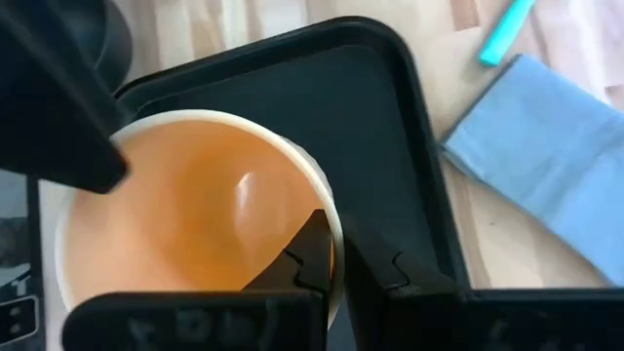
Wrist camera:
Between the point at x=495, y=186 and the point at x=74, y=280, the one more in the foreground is the point at x=74, y=280.
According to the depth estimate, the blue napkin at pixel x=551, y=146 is 280 mm from the camera.
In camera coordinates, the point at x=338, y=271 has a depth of 90 mm.
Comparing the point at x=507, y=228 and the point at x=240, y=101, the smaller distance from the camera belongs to the point at x=507, y=228.
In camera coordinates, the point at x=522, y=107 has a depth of 286 mm.
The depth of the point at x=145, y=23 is 397 mm.
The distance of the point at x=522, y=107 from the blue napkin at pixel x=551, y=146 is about 42 mm.
